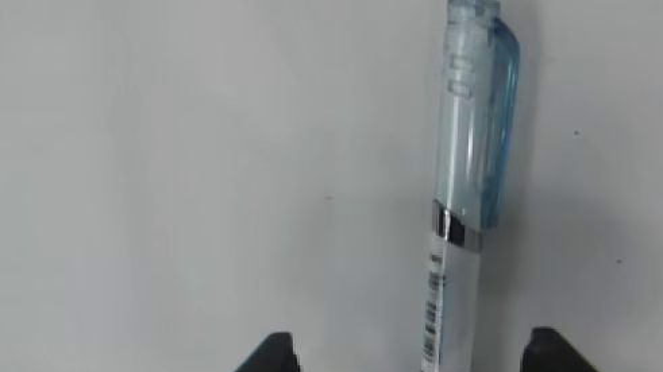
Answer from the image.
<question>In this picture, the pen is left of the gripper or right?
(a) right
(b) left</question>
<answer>(a)</answer>
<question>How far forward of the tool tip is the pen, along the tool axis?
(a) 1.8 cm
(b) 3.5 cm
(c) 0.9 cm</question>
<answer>(b)</answer>
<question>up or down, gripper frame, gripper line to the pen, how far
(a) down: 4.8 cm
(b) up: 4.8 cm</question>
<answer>(b)</answer>
